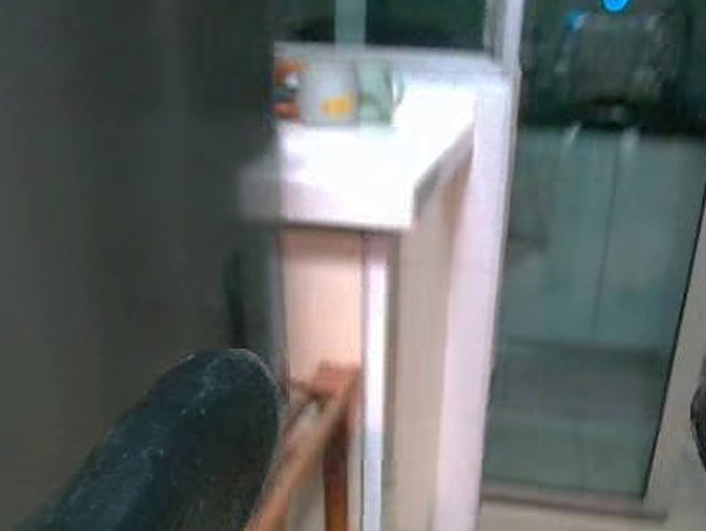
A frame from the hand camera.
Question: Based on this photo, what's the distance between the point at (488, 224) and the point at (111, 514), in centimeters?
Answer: 103.1 centimeters.

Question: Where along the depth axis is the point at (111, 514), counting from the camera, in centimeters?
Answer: 6.2 centimeters.

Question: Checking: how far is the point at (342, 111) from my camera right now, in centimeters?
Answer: 90.4 centimeters.

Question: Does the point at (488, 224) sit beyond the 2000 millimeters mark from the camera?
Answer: No.

